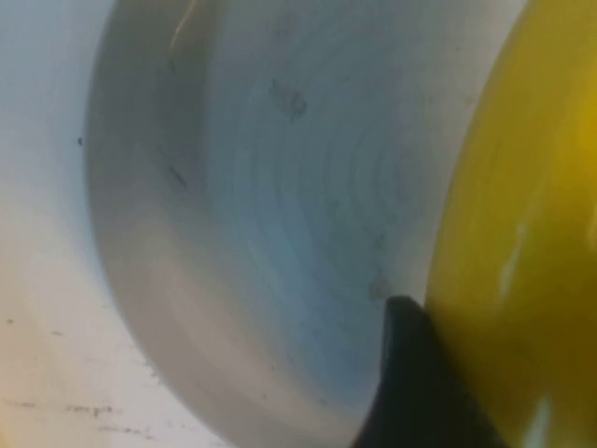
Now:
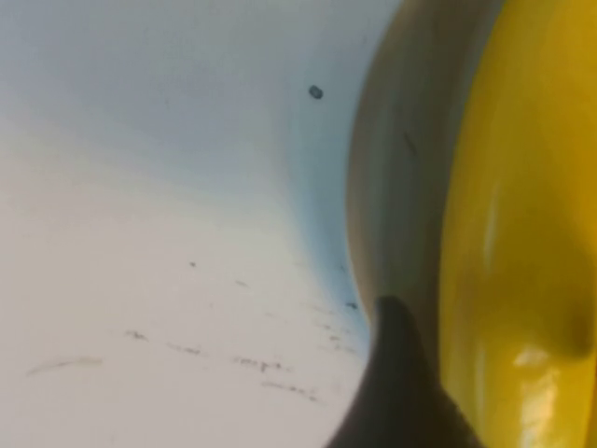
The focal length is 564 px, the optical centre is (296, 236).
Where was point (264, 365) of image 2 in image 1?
[96, 410]
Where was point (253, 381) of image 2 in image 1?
[89, 427]
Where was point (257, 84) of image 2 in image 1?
[17, 145]
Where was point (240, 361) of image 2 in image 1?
[73, 409]
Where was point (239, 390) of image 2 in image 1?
[78, 437]
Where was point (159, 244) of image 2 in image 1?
out of view
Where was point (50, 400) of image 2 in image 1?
out of view
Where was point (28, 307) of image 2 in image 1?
out of view
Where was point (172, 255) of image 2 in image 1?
out of view
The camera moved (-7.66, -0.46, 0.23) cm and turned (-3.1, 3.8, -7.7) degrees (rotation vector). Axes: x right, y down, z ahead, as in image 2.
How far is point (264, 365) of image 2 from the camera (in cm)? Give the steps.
Same point in image 1: (96, 410)
Lens distortion: small
Corrected for the turn = (96, 410) rotated by (3.1, -3.8, 7.7) degrees = (36, 350)
Shift in x = 36 - 264 = -228 px
Pixels from centre = 36 - 296 = -260 px
Depth = (focal length · move right - pixels from centre · move ahead) / shift = (564 · (-7.66) - (-260) · 0.23) / (-228) = (-4320.24 - (-59.8)) / (-228) = -4260.44 / (-228) = 18.7 cm
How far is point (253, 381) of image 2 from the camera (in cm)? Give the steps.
Same point in image 1: (89, 427)
Lens distortion: small
Corrected for the turn = (89, 427) rotated by (3.1, -3.8, 7.7) degrees = (27, 366)
Shift in x = 27 - 253 = -226 px
Pixels from centre = 27 - 296 = -269 px
Depth = (focal length · move right - pixels from centre · move ahead) / shift = (564 · (-7.66) - (-269) · 0.23) / (-226) = (-4320.24 - (-61.87)) / (-226) = -4258.37 / (-226) = 18.8 cm
